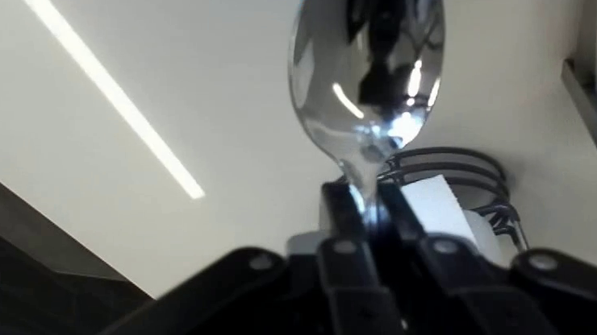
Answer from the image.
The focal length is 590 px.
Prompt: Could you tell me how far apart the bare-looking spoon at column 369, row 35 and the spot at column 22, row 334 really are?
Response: 347.0 cm

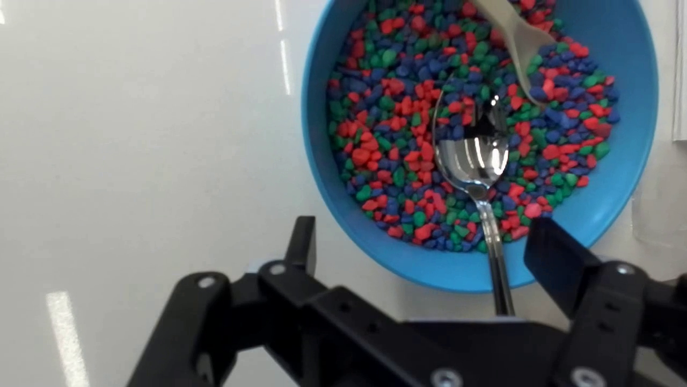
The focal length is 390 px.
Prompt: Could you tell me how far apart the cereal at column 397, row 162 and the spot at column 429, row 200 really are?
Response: 2.8 cm

